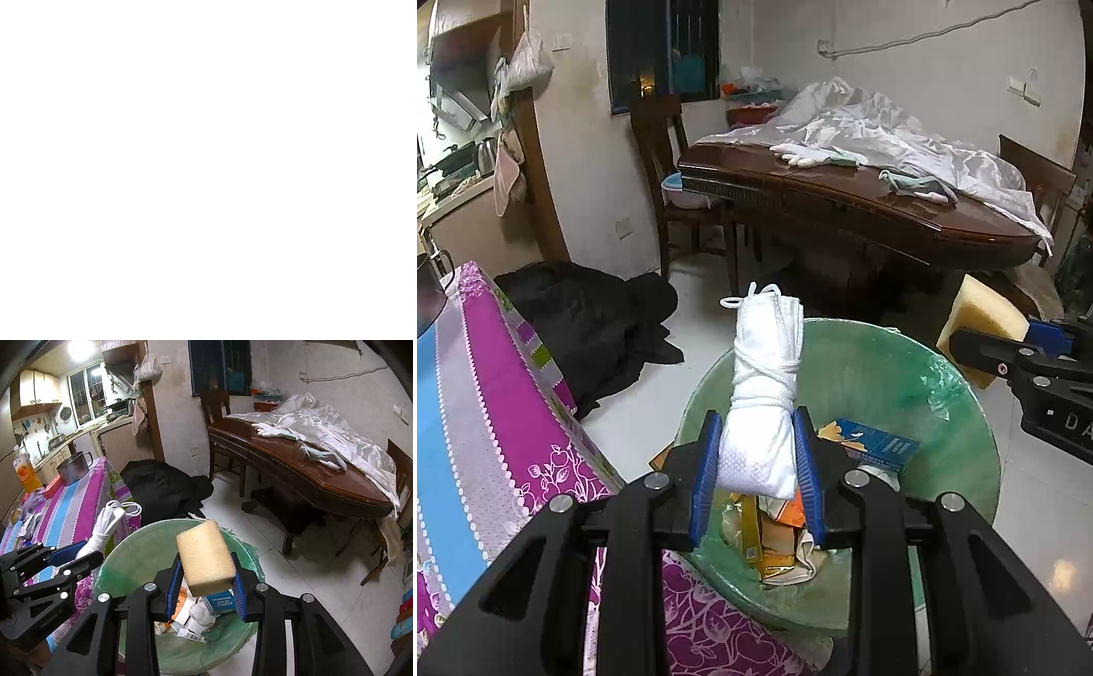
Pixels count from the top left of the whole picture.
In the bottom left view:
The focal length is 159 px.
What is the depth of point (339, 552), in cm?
88.4
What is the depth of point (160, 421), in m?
1.168
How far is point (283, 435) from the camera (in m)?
0.518
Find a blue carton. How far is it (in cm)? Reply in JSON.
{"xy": [220, 601], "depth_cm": 23.9}
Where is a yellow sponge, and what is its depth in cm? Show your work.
Location: (205, 557)
Edges: (182, 566), (229, 551)
Size in the image = sqrt((229 - 182)^2 + (566 - 551)^2) = 49 px
Real size: about 3.2 cm
Distance from the camera = focal length * real size / size in the image = 159 * 3.2 / 49 = 10.4 cm
